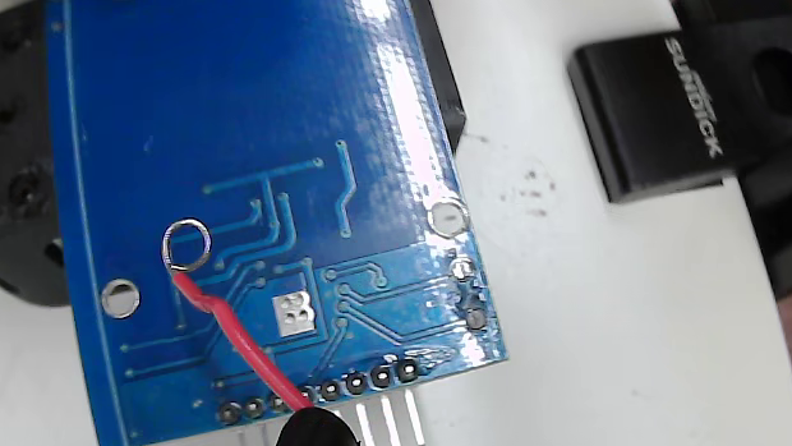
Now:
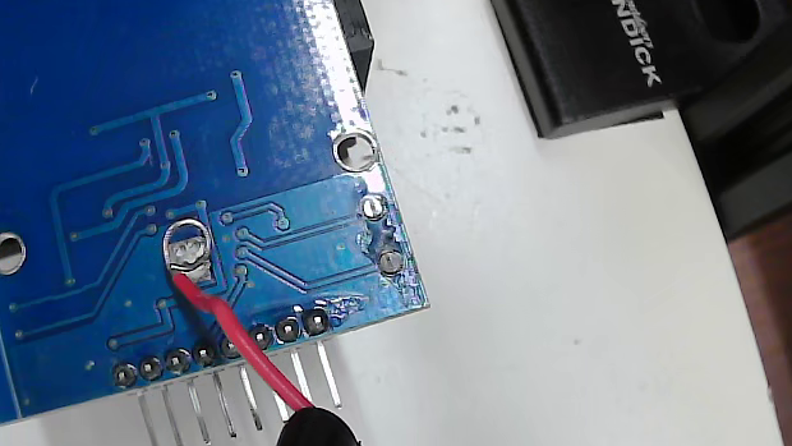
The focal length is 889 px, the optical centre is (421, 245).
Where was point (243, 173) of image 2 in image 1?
[346, 234]
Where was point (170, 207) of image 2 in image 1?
[278, 263]
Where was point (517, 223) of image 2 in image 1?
[587, 283]
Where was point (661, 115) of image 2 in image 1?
[720, 183]
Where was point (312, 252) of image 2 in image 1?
[406, 308]
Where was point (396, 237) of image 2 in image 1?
[482, 296]
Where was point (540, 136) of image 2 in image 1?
[610, 201]
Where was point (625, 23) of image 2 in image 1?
[691, 97]
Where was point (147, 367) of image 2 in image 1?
[252, 406]
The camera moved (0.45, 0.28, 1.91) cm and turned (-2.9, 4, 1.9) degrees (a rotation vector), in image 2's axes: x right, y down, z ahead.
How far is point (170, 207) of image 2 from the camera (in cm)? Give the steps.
In image 1: (278, 263)
Lens distortion: too large to triangulate
Estimated depth ≈ 15.7 cm
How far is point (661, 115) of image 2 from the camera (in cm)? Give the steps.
In image 1: (720, 183)
Lens distortion: too large to triangulate
Estimated depth ≈ 26.1 cm
